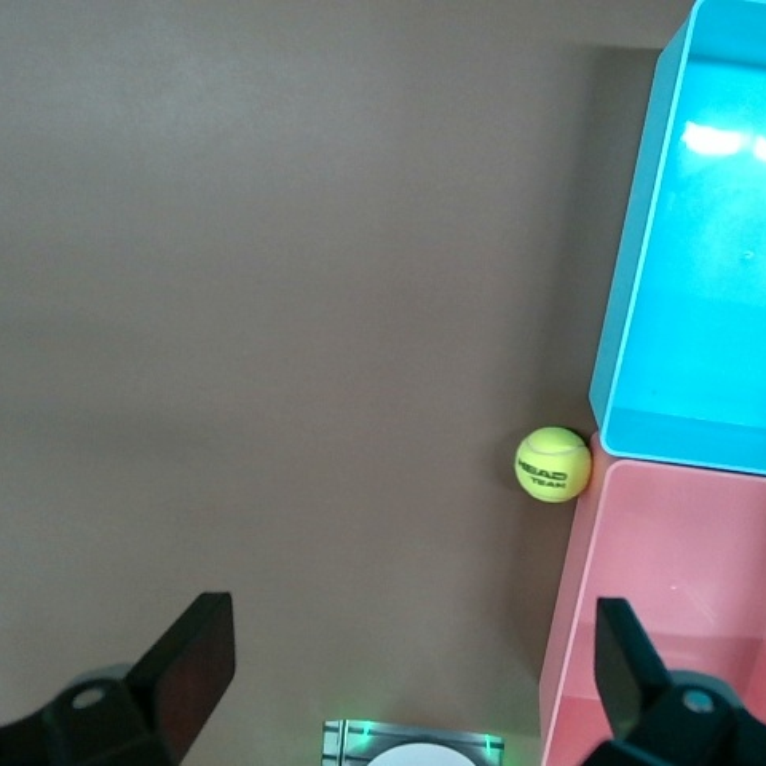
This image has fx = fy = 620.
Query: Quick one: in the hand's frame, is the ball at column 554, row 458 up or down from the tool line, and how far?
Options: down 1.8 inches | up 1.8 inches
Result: down 1.8 inches
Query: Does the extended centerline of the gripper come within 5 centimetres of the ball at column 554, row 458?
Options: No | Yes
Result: No
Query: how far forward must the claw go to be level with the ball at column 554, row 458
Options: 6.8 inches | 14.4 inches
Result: 14.4 inches
